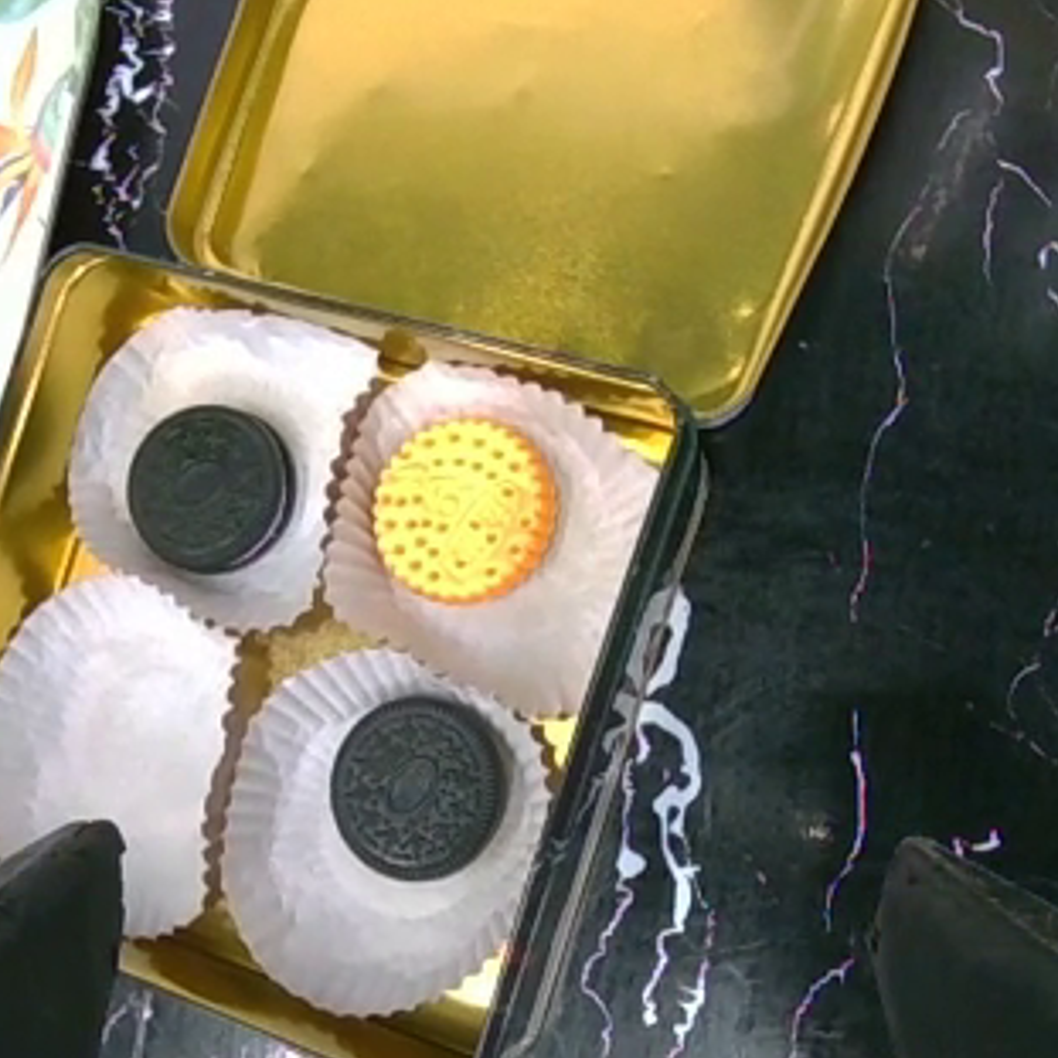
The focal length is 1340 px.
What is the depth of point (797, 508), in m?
0.335
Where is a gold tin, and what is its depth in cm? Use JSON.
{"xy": [22, 556], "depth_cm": 35.7}
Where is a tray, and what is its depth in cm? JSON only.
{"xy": [535, 100], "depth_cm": 35.8}
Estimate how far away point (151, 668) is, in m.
0.349
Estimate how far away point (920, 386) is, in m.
0.329
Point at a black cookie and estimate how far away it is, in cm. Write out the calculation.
Location: (423, 777)
Edges: (420, 699), (420, 879)
Size in pixels = 879 - 699 = 180 px
Actual size ≈ 4.6 cm
Distance = focal length * actual size / size in pixels = 1340 * 4.6 / 180 = 34.2 cm
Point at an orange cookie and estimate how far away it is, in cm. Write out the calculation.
Location: (467, 488)
Edges: (466, 420), (466, 603)
Size in pixels = 603 - 420 = 183 px
Actual size ≈ 4.7 cm
Distance = focal length * actual size / size in pixels = 1340 * 4.7 / 183 = 34.4 cm
